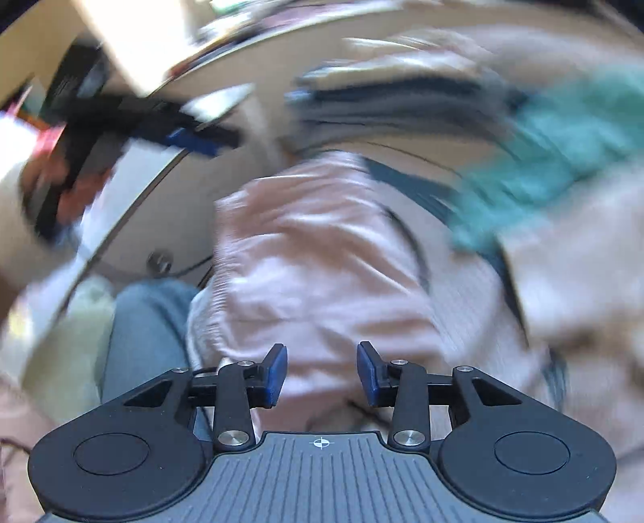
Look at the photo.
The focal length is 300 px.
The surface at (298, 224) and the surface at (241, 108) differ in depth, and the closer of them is the surface at (298, 224).
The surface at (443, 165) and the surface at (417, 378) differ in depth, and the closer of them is the surface at (417, 378).
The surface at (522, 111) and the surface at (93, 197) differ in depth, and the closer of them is the surface at (93, 197).
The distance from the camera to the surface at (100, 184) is 19.6 cm.
